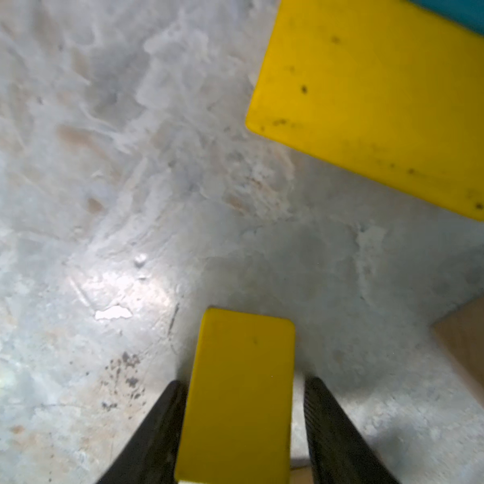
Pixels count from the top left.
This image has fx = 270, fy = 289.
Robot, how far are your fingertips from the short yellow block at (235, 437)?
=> It's 2.1 cm.
